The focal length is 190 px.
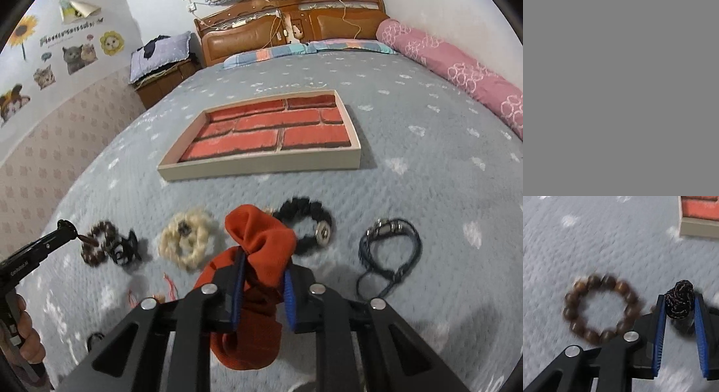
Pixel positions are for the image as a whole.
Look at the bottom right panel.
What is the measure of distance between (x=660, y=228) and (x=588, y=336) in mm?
210

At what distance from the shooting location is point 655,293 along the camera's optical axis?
9.38 inches

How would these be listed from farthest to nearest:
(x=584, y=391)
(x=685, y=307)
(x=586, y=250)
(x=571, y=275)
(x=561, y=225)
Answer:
(x=561, y=225), (x=586, y=250), (x=571, y=275), (x=685, y=307), (x=584, y=391)

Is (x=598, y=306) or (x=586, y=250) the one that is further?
(x=586, y=250)

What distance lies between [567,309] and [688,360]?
143mm

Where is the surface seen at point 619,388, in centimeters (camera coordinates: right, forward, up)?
(-0.2, 5.5, -2.9)

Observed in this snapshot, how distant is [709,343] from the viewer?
73mm

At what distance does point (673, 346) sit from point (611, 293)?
9.8 cm

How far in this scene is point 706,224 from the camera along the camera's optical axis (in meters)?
0.259

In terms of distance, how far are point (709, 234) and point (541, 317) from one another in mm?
278

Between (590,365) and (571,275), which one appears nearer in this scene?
(590,365)

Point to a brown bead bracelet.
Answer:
(602, 307)

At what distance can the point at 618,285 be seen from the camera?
0.234m

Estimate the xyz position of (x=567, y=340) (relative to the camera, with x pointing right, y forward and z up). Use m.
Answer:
(-0.063, 0.211, -0.054)

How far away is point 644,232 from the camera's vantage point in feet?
0.985

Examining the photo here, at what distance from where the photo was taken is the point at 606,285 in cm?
23.9

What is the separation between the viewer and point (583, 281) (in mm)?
238

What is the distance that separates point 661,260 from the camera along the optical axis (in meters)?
0.265
